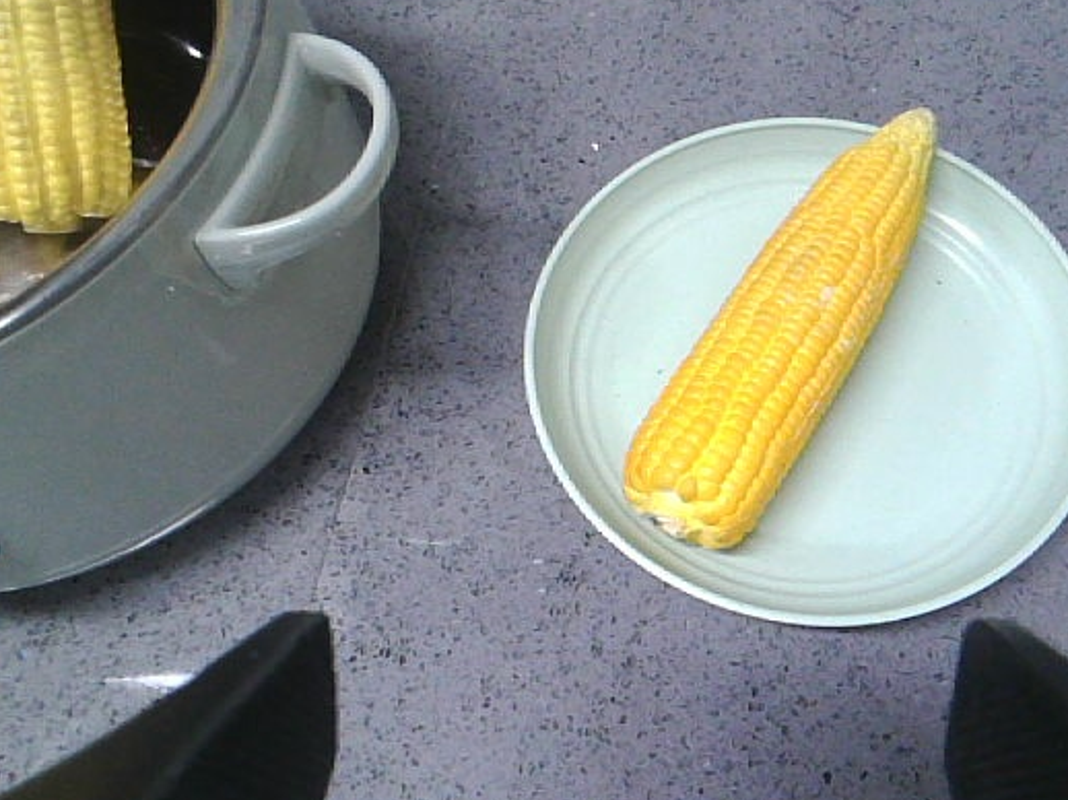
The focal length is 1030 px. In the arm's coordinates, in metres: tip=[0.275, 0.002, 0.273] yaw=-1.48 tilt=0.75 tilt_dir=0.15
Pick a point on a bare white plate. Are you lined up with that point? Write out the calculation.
Bare white plate: at (949, 458)
Spot straight below the gripper: (670, 788)
Gap right in the image ≈ 0.094 m
Gap up in the image ≈ 0.107 m
Image right, in the arm's axes = (cos(yaw), sin(yaw)) = (cos(-1.48), sin(-1.48)) = (0.091, -0.996)
Image up, in the arm's axes = (-sin(yaw), cos(yaw)) = (0.996, 0.091)
Move = gap right · image right + gap up · image up = 0.094 · (0.091, -0.996) + 0.107 · (0.996, 0.091) = (0.115, -0.084) m
Target = tip + move = (0.275, 0.002) + (0.115, -0.084) = (0.390, -0.082) m
Distance to move = √(0.115² + (-0.084)²) = 0.142 m
Lined up (within 0.02 m)? 0.142 ≥ 0.02, so no
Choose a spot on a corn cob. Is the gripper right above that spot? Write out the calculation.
Corn cob: at (710, 456)
Spot straight below the gripper: (670, 788)
Gap right in the image ≈ 0.012 m
Gap up in the image ≈ 0.091 m
Image right, in the arm's axes = (cos(yaw), sin(yaw)) = (cos(-1.48), sin(-1.48)) = (0.091, -0.996)
Image up, in the arm's axes = (-sin(yaw), cos(yaw)) = (0.996, 0.091)
Move = gap right · image right + gap up · image up = 0.012 · (0.091, -0.996) + 0.091 · (0.996, 0.091) = (0.092, -0.004) m
Target = tip + move = (0.275, 0.002) + (0.092, -0.004) = (0.367, -0.002) m
Distance to move = √(0.092² + (-0.004)²) = 0.092 m
Lined up (within 0.02 m)? 0.092 ≥ 0.02, so no
